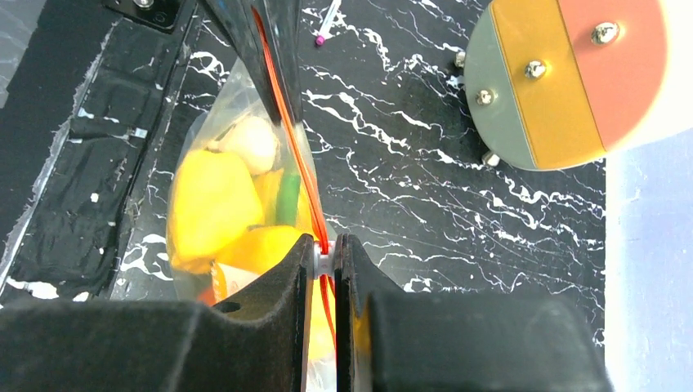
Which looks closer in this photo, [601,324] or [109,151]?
[109,151]

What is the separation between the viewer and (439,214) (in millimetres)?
480

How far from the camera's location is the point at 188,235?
23.7 centimetres

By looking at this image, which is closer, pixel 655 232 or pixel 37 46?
pixel 37 46

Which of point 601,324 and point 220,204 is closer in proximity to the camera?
point 220,204

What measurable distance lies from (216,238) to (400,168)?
0.943ft

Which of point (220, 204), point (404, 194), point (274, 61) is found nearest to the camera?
point (274, 61)

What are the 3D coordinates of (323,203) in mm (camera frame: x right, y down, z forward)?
(-28, 5, 417)

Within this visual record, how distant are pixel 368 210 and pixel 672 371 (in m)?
0.510

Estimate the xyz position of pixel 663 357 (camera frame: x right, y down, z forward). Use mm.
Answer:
(472, 235, 524)

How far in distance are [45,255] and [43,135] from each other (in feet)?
0.355

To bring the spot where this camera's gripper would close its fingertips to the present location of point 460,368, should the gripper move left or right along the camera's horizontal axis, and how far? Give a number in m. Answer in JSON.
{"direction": "right", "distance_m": 0.018}

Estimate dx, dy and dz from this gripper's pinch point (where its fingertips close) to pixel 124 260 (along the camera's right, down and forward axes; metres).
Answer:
(-0.201, 0.041, 0.182)

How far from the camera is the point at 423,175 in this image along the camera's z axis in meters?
0.480

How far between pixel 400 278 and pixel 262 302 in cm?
38.3

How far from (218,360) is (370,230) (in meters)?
0.401

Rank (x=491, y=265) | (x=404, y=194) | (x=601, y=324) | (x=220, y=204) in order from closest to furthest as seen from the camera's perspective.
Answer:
(x=220, y=204), (x=404, y=194), (x=491, y=265), (x=601, y=324)

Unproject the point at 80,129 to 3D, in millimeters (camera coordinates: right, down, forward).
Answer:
(-252, -66, 331)

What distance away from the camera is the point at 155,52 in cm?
37.2

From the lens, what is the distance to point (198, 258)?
0.770 feet

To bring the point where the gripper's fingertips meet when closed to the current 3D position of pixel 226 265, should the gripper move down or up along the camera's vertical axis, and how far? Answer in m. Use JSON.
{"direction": "down", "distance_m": 0.024}

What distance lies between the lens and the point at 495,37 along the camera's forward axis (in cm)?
43.9

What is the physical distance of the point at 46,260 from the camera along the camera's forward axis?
309mm

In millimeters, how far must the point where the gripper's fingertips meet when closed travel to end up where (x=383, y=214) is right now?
302

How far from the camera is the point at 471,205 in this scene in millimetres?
505

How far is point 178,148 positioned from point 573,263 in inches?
23.63

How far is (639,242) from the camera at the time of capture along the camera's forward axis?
1.943 ft
